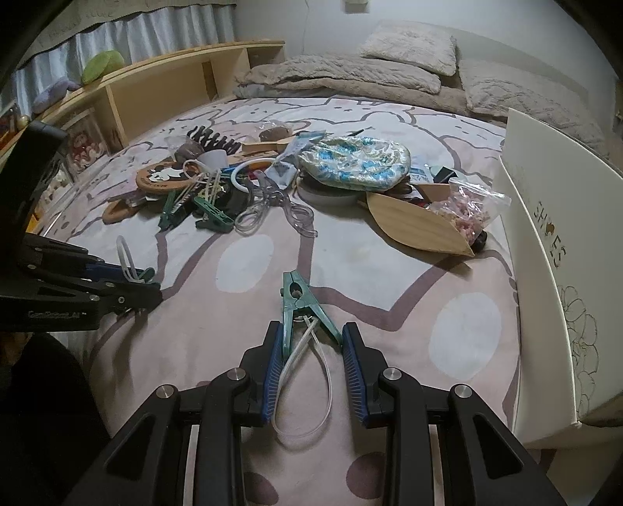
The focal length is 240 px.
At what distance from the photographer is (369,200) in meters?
0.19

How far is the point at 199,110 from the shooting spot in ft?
2.32

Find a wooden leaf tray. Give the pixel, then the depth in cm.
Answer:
(417, 222), 16.6 cm

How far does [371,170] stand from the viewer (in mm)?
197

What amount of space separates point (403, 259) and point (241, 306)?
11.9 cm

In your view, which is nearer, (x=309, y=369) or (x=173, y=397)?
(x=173, y=397)

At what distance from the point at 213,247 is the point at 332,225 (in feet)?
0.35

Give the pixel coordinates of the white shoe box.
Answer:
(553, 234)

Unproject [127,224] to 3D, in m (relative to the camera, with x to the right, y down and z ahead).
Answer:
(-0.254, -0.059, 0.251)

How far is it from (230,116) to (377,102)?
1.560 feet

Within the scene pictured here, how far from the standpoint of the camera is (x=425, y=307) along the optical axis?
0.453 ft

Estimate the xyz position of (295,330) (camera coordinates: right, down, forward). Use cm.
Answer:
(-1.1, 3.6, 13.4)

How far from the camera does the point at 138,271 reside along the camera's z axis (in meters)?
0.17

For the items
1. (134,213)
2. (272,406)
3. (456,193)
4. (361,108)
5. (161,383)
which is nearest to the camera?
(272,406)

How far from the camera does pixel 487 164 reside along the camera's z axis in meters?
0.29

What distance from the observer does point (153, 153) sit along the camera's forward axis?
0.47m

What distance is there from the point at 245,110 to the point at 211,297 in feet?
2.50

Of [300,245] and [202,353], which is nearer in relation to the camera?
[202,353]

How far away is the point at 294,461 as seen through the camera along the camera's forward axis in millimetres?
84
